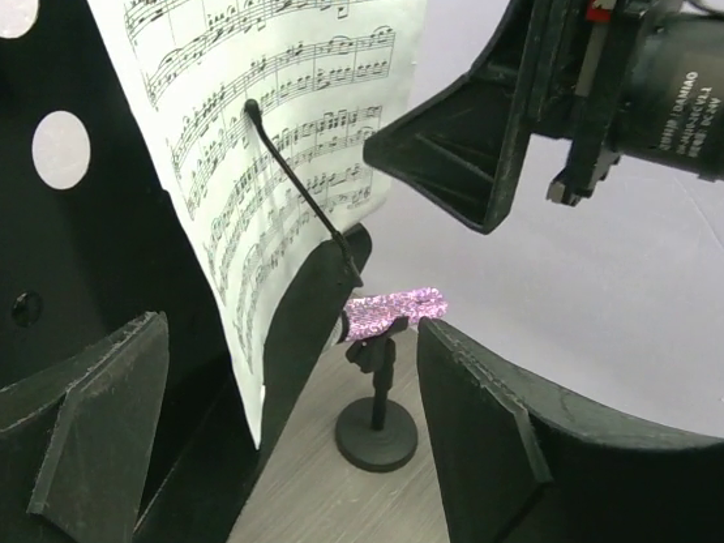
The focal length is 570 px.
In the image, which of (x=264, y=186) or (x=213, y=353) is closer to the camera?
(x=213, y=353)

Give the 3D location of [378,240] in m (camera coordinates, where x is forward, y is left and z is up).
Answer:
(0.922, -0.025, 0.050)

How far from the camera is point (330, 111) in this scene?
296mm

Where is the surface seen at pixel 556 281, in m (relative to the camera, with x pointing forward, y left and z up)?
(0.738, -0.241, -0.012)

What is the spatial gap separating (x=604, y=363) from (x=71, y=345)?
711 millimetres

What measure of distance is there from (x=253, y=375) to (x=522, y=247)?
22.49 inches

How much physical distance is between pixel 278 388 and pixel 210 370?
0.120ft

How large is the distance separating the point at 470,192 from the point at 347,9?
104 mm

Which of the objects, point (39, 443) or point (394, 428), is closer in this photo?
point (39, 443)

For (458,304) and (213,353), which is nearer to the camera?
(213,353)

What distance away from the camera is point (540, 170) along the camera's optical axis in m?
0.68

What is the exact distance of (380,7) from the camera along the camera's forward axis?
0.27 m

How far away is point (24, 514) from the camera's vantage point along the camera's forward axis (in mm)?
68

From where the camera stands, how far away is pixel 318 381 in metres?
0.82

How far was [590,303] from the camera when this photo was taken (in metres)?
0.72

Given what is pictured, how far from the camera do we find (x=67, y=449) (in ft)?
0.27

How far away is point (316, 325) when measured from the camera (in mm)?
305

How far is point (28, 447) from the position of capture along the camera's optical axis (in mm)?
69

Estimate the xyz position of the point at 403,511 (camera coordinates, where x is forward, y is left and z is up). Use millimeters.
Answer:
(690, -48, -288)

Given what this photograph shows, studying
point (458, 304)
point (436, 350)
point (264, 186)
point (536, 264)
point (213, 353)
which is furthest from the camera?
point (458, 304)

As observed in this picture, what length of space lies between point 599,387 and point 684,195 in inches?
11.28

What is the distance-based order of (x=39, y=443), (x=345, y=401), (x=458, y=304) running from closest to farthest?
1. (x=39, y=443)
2. (x=345, y=401)
3. (x=458, y=304)

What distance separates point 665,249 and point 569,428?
0.63m
